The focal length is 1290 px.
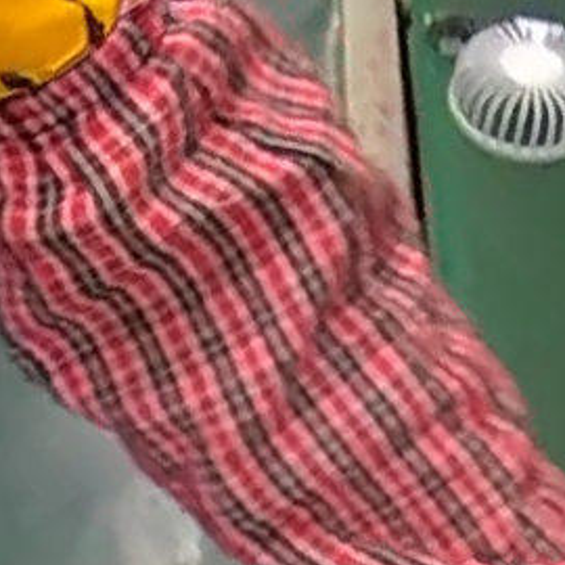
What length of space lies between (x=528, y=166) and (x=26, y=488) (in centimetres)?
32.9

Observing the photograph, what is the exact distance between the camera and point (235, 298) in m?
0.372

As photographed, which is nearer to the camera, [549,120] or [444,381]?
[444,381]

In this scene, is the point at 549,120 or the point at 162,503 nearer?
the point at 162,503

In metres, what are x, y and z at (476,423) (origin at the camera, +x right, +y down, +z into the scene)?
(0.059, 0.043, 0.394)

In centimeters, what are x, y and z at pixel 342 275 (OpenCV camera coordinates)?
(1.8, -0.2, 38.1)

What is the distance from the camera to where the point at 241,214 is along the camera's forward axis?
366mm

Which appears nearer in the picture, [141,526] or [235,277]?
[235,277]

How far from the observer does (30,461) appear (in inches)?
23.06

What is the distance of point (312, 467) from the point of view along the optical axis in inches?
15.03

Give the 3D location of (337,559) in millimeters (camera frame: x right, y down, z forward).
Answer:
(17, 82, 384)

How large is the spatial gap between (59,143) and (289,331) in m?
0.085

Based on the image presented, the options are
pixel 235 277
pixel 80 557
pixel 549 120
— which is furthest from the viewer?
pixel 549 120

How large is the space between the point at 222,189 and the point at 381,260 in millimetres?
62

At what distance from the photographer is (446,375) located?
1.285ft

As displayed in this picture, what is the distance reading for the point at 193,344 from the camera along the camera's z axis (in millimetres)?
374

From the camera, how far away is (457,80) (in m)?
0.762

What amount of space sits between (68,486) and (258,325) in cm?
23.9

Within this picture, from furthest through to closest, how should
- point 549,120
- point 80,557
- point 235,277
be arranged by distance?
point 549,120
point 80,557
point 235,277

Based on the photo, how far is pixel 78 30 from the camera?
12.74 inches

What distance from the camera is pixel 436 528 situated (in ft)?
1.286

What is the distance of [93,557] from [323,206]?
0.253m

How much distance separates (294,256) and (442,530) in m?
0.097
